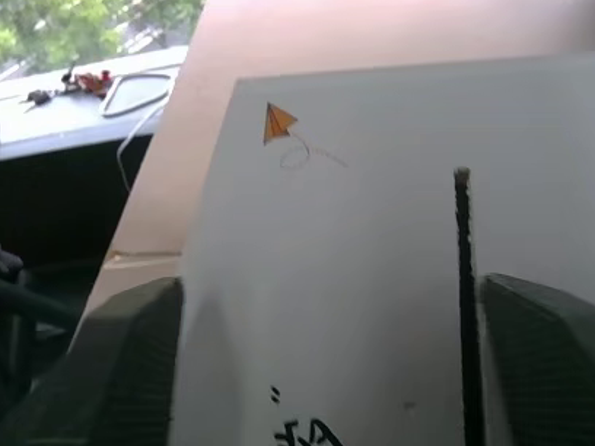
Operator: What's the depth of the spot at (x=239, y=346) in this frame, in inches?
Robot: The camera is 4.1 inches from the spot at (x=239, y=346).
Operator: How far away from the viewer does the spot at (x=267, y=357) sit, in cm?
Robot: Its depth is about 10.3 centimetres.
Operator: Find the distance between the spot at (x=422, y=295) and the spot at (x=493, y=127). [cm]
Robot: The distance is about 4.8 centimetres.
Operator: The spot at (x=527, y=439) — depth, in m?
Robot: It's 0.085 metres away.
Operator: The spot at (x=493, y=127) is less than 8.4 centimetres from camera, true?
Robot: nope
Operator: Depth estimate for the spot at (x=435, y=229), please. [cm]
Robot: Looks like 11.7 centimetres.
